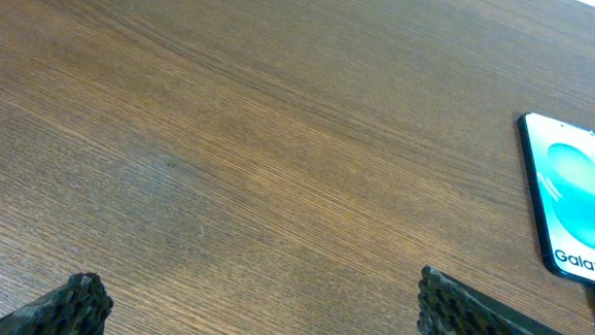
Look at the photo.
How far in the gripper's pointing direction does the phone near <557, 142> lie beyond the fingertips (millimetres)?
205 mm
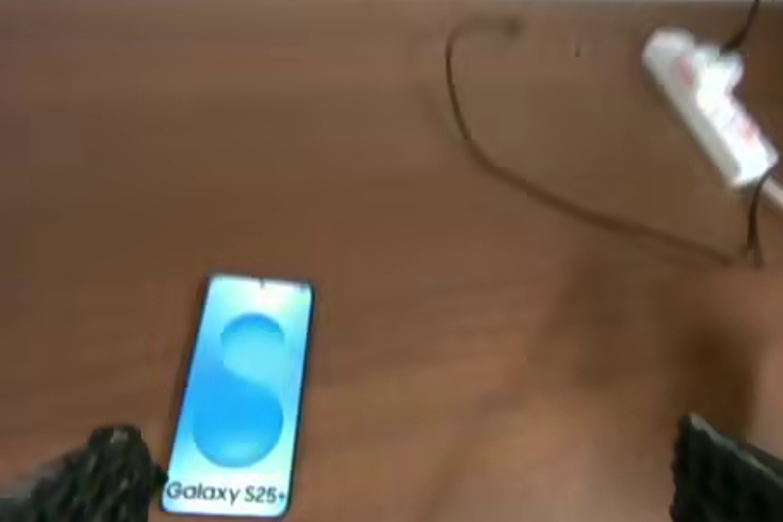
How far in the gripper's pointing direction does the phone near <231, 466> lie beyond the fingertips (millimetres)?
178 mm
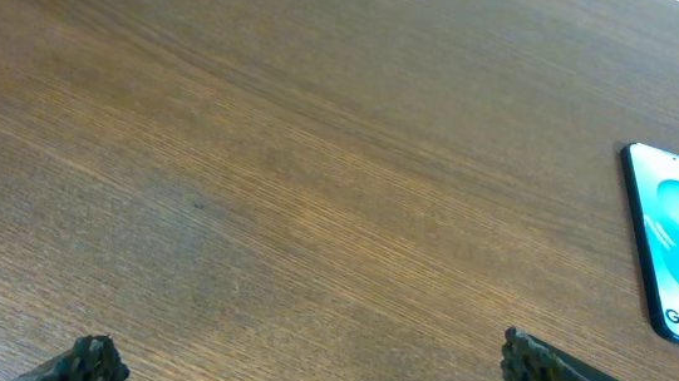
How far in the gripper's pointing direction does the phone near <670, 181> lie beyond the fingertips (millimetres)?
204 mm
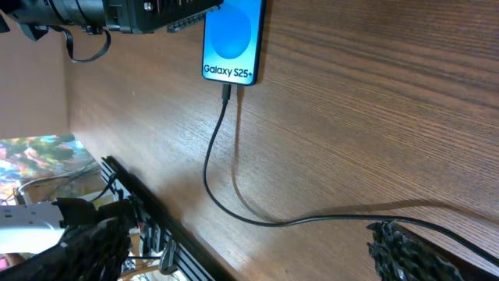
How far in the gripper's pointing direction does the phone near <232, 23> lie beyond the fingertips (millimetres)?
251 mm
